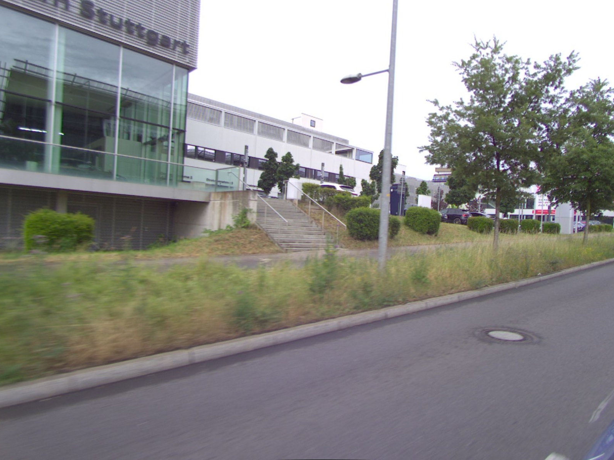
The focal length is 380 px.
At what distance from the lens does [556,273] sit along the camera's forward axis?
11.7m

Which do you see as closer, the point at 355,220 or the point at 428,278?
the point at 428,278

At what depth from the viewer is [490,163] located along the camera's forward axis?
45.8 ft

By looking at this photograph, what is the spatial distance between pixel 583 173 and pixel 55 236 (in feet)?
77.9

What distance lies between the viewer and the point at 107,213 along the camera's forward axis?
59.2 ft

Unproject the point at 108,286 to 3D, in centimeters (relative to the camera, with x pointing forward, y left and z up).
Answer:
(562, 285, -79)

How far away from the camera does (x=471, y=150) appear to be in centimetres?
1361

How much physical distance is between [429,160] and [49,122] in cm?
1580

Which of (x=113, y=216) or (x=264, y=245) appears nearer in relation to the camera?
(x=264, y=245)

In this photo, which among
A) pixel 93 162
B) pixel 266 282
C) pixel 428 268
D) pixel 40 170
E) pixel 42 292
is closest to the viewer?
pixel 42 292

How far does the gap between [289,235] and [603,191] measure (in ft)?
64.7

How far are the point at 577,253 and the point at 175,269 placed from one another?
15360mm

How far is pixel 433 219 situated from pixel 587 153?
8241 millimetres

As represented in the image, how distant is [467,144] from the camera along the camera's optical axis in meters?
11.5

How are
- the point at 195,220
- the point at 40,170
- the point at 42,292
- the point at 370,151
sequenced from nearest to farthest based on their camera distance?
the point at 42,292
the point at 40,170
the point at 195,220
the point at 370,151

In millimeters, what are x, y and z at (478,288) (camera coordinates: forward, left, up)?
(8530, -3918, -1278)

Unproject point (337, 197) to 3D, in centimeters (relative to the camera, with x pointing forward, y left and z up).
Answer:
(1898, -151, 155)

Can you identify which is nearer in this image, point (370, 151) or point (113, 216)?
point (113, 216)

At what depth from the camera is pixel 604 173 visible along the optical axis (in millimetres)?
19055

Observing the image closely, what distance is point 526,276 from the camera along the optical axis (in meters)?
10.5

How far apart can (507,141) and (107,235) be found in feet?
57.3

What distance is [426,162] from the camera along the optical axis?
14.2 meters

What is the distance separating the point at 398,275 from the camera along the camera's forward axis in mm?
7907
